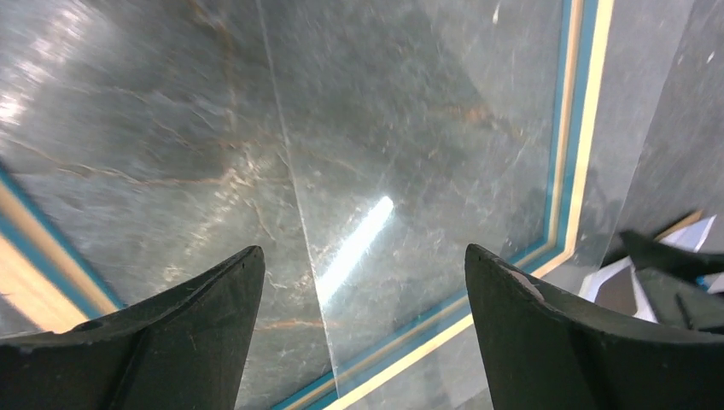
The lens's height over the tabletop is 17.4 centimeters.
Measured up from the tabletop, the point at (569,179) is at 1.6 centimeters.
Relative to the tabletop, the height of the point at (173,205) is 0.0 centimeters.
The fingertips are 6.5 centimeters off the tabletop.
